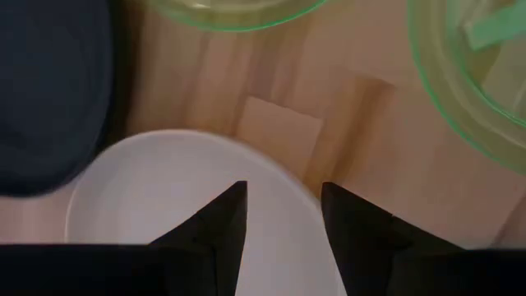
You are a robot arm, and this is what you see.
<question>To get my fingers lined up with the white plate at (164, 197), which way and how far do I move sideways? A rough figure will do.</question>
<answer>7 cm to the left</answer>
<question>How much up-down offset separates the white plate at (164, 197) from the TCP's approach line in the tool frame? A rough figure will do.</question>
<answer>3 cm down</answer>
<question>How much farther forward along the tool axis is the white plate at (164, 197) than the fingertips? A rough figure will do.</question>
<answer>5 cm</answer>
